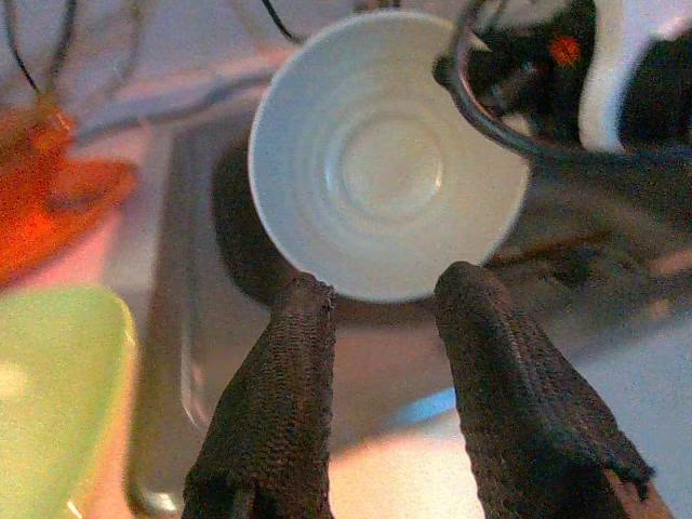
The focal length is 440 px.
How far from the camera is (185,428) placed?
0.165 m

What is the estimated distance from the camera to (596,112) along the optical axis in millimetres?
158

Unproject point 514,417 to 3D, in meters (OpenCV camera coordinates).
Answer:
(0.024, 0.022, 0.062)

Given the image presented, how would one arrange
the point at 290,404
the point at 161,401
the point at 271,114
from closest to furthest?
the point at 290,404, the point at 161,401, the point at 271,114

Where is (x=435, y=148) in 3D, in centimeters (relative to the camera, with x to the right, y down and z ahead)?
(5.7, -7.5, 28.3)

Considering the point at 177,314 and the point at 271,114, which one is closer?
the point at 177,314

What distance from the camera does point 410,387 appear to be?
16.4cm

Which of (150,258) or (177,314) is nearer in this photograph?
(177,314)

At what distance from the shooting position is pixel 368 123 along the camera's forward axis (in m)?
0.286

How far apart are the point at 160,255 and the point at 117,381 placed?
121 millimetres

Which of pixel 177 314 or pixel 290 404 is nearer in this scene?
pixel 290 404

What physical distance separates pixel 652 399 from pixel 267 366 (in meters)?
0.144

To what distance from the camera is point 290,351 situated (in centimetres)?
7.1

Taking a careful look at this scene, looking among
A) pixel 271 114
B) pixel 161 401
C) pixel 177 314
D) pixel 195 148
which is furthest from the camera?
pixel 195 148

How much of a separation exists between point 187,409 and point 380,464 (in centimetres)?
8.0

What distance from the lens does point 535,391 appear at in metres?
0.061

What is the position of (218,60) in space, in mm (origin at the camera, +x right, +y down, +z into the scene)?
(-150, -238, 503)

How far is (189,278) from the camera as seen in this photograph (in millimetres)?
253

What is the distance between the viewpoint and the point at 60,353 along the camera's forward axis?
19.5 centimetres

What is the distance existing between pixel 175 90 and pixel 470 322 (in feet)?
1.720

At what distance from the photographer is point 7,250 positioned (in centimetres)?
29.9

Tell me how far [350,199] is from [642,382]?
195 mm

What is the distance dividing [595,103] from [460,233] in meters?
0.121
